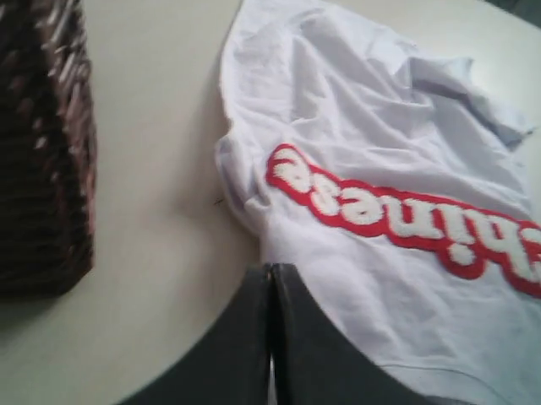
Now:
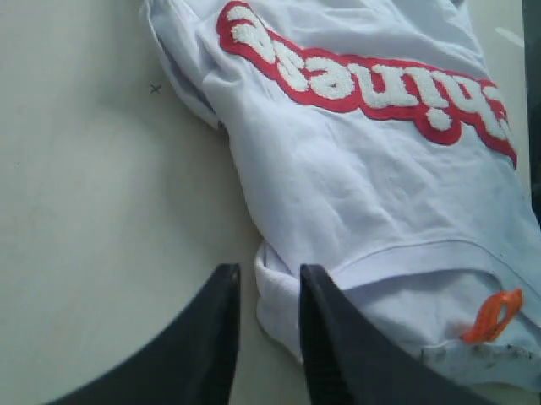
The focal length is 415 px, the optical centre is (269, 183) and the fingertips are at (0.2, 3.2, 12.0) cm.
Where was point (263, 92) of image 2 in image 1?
[288, 215]
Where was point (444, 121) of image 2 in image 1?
[466, 256]
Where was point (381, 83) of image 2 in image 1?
[410, 215]
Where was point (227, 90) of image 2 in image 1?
[260, 212]
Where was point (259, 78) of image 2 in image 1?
[287, 204]
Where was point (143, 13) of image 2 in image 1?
[214, 151]
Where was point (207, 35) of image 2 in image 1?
[258, 169]
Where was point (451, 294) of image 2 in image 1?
out of view
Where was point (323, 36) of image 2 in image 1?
[362, 171]
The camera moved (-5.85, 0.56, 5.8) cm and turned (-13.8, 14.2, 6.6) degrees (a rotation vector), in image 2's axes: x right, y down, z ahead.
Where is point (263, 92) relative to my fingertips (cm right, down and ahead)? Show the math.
In image 1: (288, 215)
Lens distortion: small
With the camera's turn undone = (288, 215) rotated by (13.8, -14.2, -6.6) degrees = (181, 117)
Parallax in x = 181 - 263 = -82 px
Pixels from centre = 181 - 269 = -88 px
Depth = (focal length · move right - pixels from centre · move ahead) / parallax = (415 · (-5.85) - (-88) · 5.8) / (-82) = (-2427.75 - (-510.4)) / (-82) = -1917.35 / (-82) = 23.4 cm
Right of the camera = (x - centre x) · depth / focal length = (263 - 269) · 23.4 / 415 = -0.3 cm
Down from the camera = (y - centre y) · depth / focal length = (92 - 183) · 23.4 / 415 = -5.1 cm
Offset = (right, down, depth) - fingertips = (-0.3, -5.1, 23.4) - (0.2, 3.2, 12.0) = (-0.5, -8.3, 11.4) cm
Between the fingers? no
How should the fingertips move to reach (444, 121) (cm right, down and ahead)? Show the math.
In image 1: (466, 256)
Lens distortion: small
With the camera's turn undone = (466, 256) rotated by (13.8, -14.2, -6.6) degrees = (351, 138)
Parallax in x = 351 - 444 = -93 px
Pixels from centre = 351 - 269 = 82 px
Depth = (focal length · move right - pixels from centre · move ahead) / parallax = (415 · (-5.85) - 82 · 5.8) / (-93) = (-2427.75 - 475.6) / (-93) = -2903.35 / (-93) = 31.2 cm
Right of the camera = (x - centre x) · depth / focal length = (444 - 269) · 31.2 / 415 = 13.2 cm
Down from the camera = (y - centre y) · depth / focal length = (121 - 183) · 31.2 / 415 = -4.7 cm
Offset = (right, down, depth) - fingertips = (13.2, -4.7, 31.2) - (0.2, 3.2, 12.0) = (13.0, -7.9, 19.2) cm
Between the fingers? no
